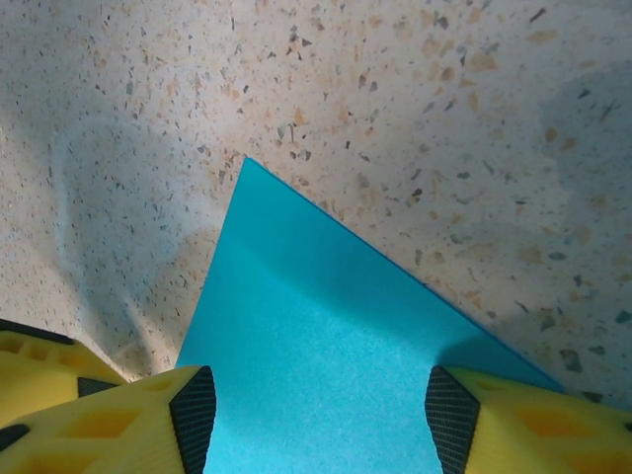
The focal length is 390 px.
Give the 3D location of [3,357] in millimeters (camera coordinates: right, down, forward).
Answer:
(-120, 45, 146)

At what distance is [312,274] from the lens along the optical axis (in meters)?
0.107

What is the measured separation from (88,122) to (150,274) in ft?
0.225

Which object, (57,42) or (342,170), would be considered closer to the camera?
(342,170)

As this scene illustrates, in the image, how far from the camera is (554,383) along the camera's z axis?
77 millimetres

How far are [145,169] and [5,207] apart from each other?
162 mm

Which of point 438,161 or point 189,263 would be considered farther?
point 189,263

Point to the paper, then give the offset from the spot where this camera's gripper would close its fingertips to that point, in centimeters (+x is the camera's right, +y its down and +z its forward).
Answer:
(316, 336), offset (-0.2, -0.7, 1.8)

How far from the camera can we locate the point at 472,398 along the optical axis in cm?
7.0

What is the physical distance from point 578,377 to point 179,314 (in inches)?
5.11

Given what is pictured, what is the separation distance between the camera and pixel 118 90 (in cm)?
14.2

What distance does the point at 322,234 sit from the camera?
0.335 ft

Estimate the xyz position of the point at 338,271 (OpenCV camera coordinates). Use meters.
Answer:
(0.005, 0.008, 0.102)

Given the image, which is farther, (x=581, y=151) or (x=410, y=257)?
(x=410, y=257)

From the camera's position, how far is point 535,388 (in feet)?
0.244

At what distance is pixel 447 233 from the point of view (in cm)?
8.3

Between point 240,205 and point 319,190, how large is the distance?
3.0 centimetres

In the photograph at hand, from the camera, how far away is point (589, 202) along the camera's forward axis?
6.8 cm
